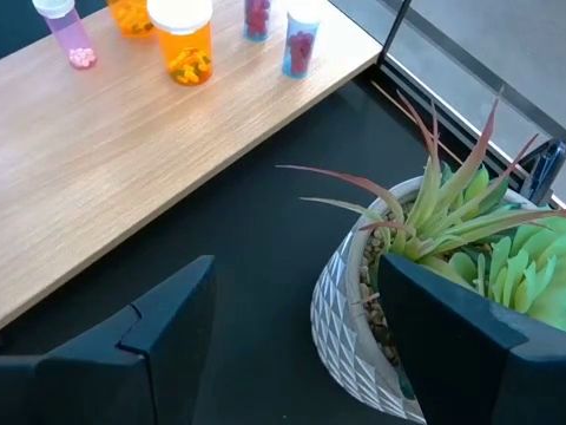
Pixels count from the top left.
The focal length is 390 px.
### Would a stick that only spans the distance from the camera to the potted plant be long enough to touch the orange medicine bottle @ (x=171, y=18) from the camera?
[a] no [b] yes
a

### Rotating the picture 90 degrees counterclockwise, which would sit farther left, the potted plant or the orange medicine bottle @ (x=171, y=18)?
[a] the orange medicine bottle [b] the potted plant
a

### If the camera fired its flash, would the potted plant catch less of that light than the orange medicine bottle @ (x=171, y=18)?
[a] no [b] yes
a

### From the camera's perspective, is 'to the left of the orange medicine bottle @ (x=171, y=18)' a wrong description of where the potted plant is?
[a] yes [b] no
a

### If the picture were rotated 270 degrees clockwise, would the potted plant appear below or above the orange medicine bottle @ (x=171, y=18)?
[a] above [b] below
a

